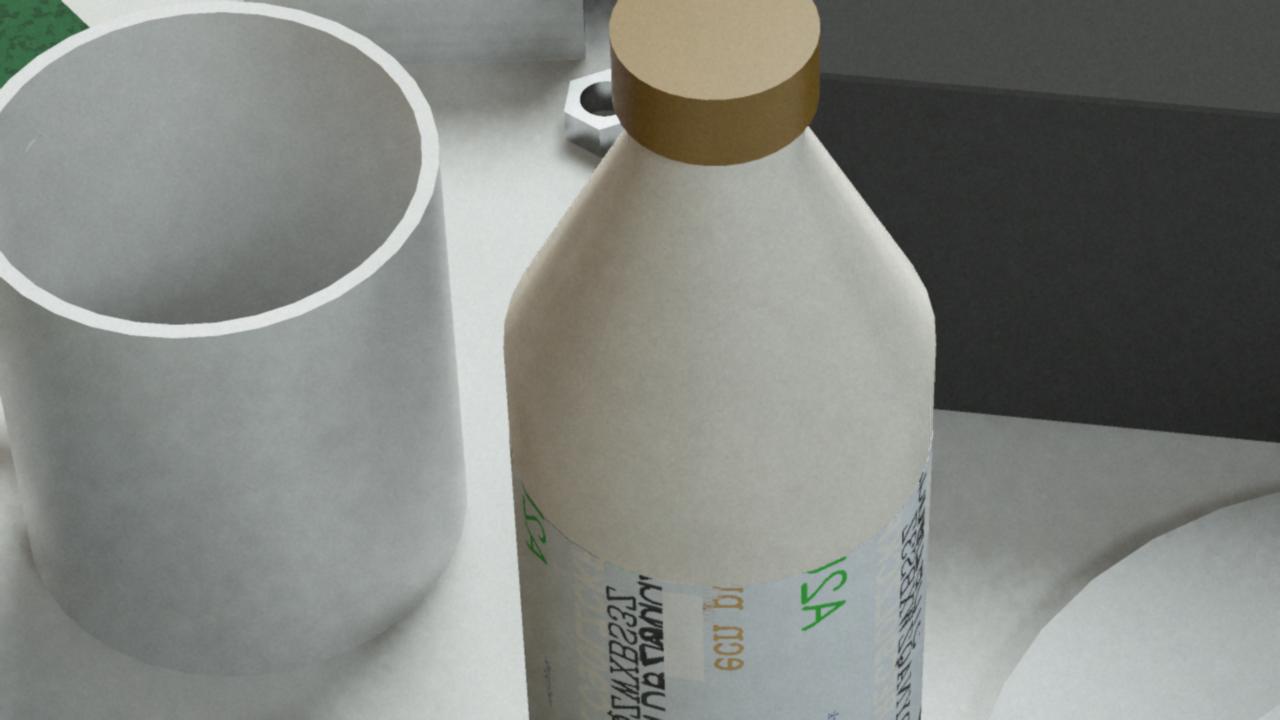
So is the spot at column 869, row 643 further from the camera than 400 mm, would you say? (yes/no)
yes

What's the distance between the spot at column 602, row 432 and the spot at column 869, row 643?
approx. 66 mm

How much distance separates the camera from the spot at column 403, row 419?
approx. 755 mm

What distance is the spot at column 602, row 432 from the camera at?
approx. 618 mm

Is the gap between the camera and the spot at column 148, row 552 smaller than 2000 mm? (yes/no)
yes

